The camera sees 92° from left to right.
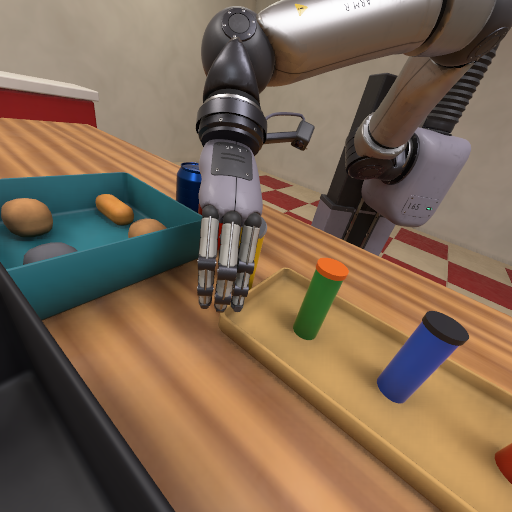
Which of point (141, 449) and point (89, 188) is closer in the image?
point (141, 449)

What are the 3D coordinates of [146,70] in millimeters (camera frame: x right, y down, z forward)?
(-1386, -2349, 3092)

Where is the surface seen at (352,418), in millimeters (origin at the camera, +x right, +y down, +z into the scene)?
(69, 116, 174)

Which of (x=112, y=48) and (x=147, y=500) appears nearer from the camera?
(x=147, y=500)

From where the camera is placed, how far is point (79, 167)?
1.790 feet

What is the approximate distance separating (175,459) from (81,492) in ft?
0.157

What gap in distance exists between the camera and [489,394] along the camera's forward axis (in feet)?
0.750

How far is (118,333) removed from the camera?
21.7cm

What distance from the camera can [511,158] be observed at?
2767 millimetres

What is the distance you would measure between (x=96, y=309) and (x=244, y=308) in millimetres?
144

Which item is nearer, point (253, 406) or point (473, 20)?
point (253, 406)

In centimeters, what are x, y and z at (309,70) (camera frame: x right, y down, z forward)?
(5.2, -18.2, 23.9)

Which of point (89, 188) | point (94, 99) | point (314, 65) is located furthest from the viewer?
point (94, 99)

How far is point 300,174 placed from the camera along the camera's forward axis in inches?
170.16

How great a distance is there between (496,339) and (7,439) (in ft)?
1.614

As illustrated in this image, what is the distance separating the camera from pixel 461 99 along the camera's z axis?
20.54 inches

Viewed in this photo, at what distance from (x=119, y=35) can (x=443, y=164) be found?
369.1 cm

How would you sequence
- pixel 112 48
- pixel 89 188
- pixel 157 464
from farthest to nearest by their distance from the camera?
pixel 112 48 → pixel 89 188 → pixel 157 464

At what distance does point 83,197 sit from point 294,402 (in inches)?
15.62

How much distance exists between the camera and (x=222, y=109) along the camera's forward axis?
197mm

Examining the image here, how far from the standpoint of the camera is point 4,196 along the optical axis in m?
0.301

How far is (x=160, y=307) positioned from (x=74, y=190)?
246mm

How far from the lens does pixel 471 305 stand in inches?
14.95
